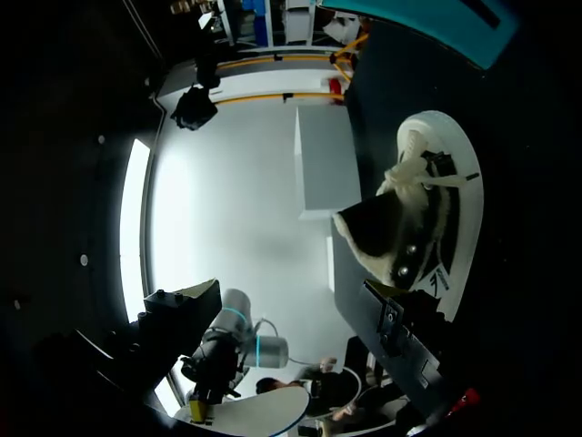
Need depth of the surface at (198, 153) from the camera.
178.0 cm or so.
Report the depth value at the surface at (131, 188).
The camera is 150.0 cm from the surface at (131, 188).
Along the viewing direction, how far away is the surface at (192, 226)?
Maybe 165.1 cm.
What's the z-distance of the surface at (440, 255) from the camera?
Close to 12.9 cm.
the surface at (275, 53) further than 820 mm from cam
yes
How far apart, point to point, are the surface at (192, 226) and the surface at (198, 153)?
About 76.9 cm apart.
